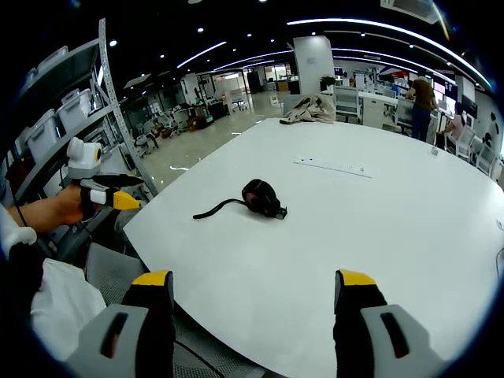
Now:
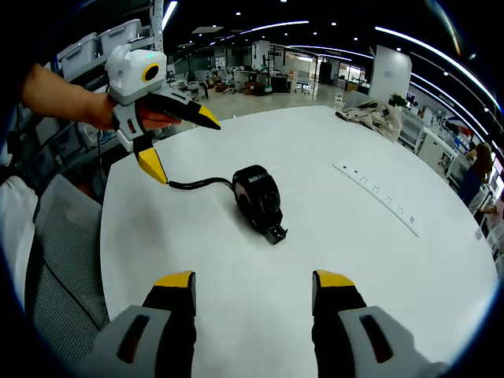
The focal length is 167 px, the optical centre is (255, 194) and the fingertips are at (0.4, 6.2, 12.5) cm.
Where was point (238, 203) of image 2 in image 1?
[249, 207]
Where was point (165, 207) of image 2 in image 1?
[201, 232]
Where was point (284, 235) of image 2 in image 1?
[286, 211]
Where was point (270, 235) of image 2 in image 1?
[278, 214]
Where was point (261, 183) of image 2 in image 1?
[262, 187]
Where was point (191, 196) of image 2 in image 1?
[216, 218]
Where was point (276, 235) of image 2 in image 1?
[282, 213]
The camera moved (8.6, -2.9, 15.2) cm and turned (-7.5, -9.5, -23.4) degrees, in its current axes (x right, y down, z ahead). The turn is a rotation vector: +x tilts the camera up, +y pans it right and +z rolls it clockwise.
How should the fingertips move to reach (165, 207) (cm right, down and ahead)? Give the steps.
Same point in image 1: (201, 232)
Lens distortion: too large to triangulate
Estimated depth: about 29.4 cm
Right of the camera: about -17.6 cm
Down from the camera: about 2.5 cm
From the fingertips = (right, down, depth) - fingertips = (-17.6, 2.5, 29.4) - (0.4, 6.2, 12.5) = (-18.0, -3.7, 16.9) cm
Between the fingers? no
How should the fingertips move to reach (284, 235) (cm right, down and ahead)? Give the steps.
Same point in image 1: (286, 211)
Lens distortion: small
Without the rotation = (286, 211) rotated by (7.5, 9.5, 23.4) degrees = (309, 207)
Parallax in y = 207 - 235 = -28 px
Pixels from centre = 207 - 194 = 13 px
Depth = (focal length * move down - pixels from centre * move ahead) / parallax = (167 * (-2.9) - 13 * 15.2) / (-28) = (-484.3 - 197.6) / (-28) = -681.9 / (-28) = 24.4 cm
Right of the camera: about 4.5 cm
Down from the camera: about 6.2 cm
From the fingertips = (right, down, depth) - fingertips = (4.5, 6.2, 24.4) - (0.4, 6.2, 12.5) = (4.1, 0.0, 11.9) cm
Between the fingers? no
